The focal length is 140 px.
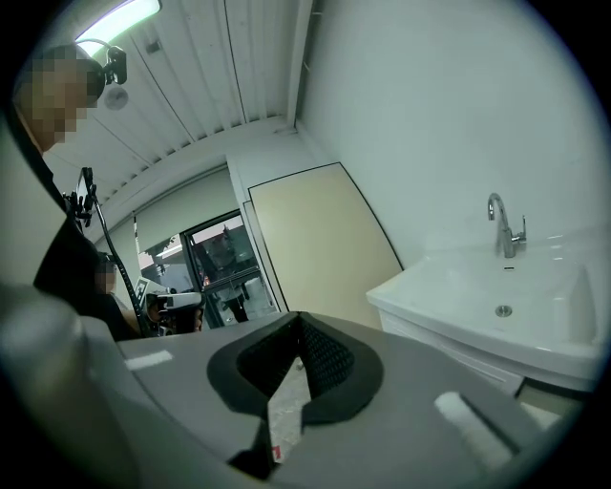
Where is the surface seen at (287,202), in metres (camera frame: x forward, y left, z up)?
(1.146, 0.112, 0.308)

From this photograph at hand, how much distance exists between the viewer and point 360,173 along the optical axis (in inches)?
44.10

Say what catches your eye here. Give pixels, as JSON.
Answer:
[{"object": "sink", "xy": [495, 310]}]

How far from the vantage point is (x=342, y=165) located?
1.298 meters

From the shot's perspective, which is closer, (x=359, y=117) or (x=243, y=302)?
(x=359, y=117)

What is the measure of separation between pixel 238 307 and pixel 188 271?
0.804 m

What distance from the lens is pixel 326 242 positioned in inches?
41.49

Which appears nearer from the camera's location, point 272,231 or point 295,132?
point 272,231

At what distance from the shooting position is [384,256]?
40.52 inches

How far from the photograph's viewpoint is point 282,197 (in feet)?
3.812

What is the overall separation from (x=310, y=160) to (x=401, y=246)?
1441 millimetres

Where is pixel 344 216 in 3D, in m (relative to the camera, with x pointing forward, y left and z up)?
(1.122, -0.340, 0.198)

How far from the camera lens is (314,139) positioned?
62.03 inches

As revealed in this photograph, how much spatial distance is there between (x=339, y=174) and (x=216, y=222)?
157.9 centimetres

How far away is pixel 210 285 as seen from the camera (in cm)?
164.9

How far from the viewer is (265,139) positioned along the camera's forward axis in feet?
5.521

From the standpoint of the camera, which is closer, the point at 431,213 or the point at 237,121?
the point at 431,213

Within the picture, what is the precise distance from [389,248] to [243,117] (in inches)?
89.07
